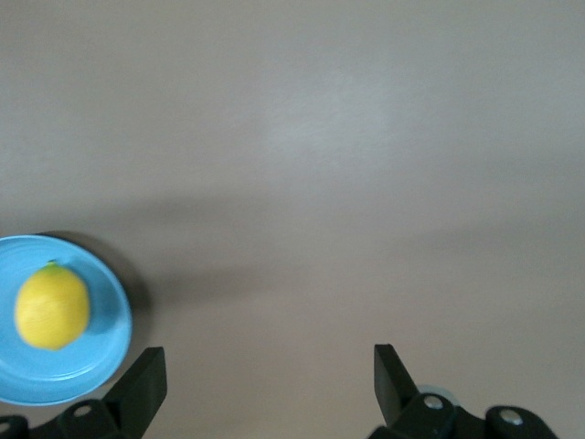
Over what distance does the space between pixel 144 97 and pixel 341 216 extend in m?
0.257

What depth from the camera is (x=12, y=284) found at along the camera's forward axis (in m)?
0.392

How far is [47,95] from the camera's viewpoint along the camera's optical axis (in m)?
0.370

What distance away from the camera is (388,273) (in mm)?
444

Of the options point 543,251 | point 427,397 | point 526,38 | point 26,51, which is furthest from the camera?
point 543,251

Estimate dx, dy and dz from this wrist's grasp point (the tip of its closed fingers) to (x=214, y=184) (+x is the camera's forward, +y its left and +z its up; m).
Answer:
(0.240, 0.081, 0.102)

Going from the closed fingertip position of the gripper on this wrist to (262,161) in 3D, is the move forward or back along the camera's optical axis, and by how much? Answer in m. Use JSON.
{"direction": "forward", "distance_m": 0.242}

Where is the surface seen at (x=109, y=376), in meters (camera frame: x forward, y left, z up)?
(0.401, 0.212, -0.178)

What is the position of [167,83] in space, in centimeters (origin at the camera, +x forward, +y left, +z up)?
(38.1, 13.7, 14.9)

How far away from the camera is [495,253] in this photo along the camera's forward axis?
455 mm

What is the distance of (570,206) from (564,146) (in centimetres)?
7.8

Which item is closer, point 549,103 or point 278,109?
point 278,109

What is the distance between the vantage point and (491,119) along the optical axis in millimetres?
425

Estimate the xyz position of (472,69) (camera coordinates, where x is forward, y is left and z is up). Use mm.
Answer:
(412, -209, 178)

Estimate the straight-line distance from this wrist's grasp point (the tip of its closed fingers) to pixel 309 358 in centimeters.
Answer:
31.3

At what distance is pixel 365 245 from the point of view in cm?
43.5

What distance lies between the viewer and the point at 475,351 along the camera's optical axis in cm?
47.7

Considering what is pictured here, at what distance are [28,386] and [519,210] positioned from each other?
63.0 centimetres

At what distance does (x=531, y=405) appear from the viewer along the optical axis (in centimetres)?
50.1

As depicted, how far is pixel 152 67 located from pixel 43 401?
1.301ft

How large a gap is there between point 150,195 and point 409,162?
304 mm

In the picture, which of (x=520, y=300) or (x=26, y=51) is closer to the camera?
(x=26, y=51)

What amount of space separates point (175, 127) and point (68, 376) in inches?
12.45

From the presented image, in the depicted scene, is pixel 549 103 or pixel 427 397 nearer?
pixel 427 397

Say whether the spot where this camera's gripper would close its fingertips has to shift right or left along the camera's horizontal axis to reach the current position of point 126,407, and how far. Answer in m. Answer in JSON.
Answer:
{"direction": "left", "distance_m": 0.044}

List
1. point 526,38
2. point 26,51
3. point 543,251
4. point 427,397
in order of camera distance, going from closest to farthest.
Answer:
point 427,397, point 26,51, point 526,38, point 543,251

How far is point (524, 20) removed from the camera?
409 millimetres
